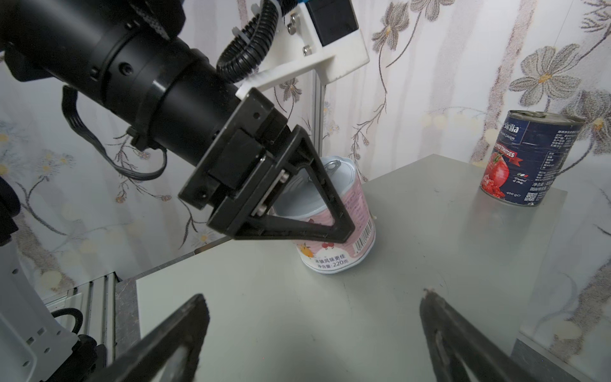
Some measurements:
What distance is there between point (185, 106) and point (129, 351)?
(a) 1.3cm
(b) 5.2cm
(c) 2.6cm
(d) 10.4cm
d
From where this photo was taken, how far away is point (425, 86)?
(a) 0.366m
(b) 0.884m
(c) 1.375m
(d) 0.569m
d
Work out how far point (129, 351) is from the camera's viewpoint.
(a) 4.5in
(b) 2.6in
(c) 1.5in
b
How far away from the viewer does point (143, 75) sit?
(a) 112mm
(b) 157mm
a
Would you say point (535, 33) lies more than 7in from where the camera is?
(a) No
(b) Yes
b
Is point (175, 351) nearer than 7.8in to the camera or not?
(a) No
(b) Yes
b
